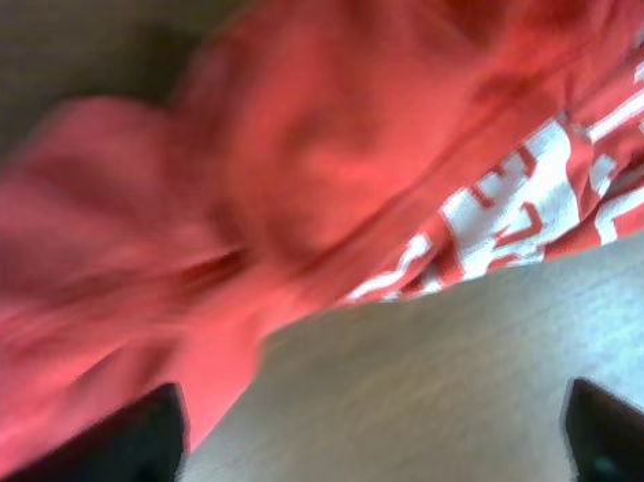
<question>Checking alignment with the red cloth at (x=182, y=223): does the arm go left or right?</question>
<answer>left</answer>
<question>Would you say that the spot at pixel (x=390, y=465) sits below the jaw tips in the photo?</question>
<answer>Yep</answer>
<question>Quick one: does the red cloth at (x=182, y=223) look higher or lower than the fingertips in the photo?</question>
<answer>Higher</answer>
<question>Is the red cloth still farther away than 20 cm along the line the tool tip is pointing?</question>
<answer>Nope</answer>
